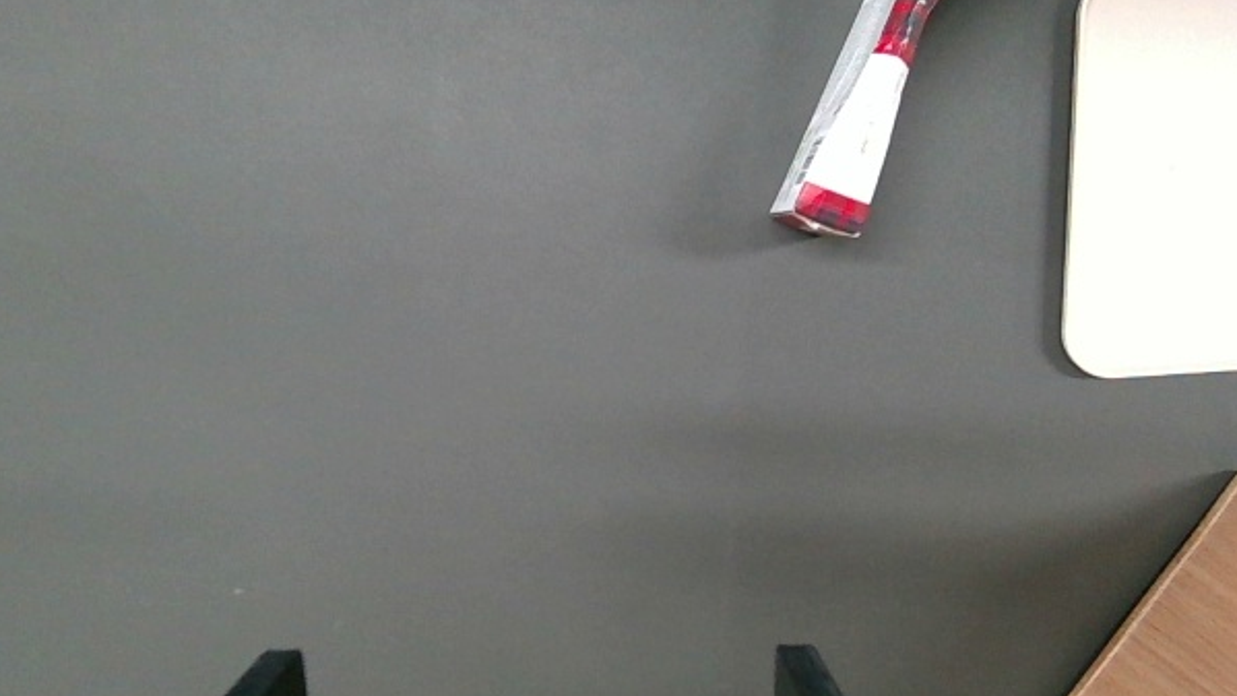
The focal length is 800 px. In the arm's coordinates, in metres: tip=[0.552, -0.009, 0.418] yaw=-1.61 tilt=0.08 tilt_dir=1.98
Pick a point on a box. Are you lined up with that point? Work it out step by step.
Box: at (882, 79)
Going straight down, the gripper lands at: (613, 357)
Error right in the image ≈ 0.147 m
Error up in the image ≈ 0.163 m
Image right, in the arm's axes = (cos(yaw), sin(yaw)) = (cos(-1.61), sin(-1.61)) = (-0.039, -0.999)
Image up, in the arm's axes = (-sin(yaw), cos(yaw)) = (0.999, -0.039)
Move = error right × image right + error up × image up = 0.147 × (-0.039, -0.999) + 0.163 × (0.999, -0.039) = (0.157, -0.153) m
Goal = tip + move = (0.552, -0.009) + (0.157, -0.153) = (0.709, -0.162) m
Distance to move = √(0.157² + (-0.153)²) = 0.219 m
Lined up (within 0.02 m)? 0.219 ≥ 0.02, so no
